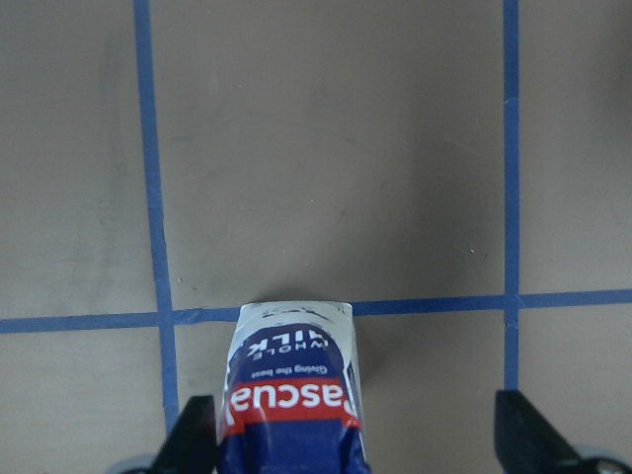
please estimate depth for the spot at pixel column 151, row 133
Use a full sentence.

The camera is 296 mm from the spot at pixel column 151, row 133.

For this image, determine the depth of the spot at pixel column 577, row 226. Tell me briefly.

Somewhere near 307 mm.

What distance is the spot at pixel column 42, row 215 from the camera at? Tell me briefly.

It's about 300 mm away.

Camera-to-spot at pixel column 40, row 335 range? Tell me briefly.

309 mm.

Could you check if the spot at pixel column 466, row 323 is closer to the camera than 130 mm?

no

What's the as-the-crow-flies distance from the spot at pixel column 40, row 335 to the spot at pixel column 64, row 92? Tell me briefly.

Around 162 mm, point to point.

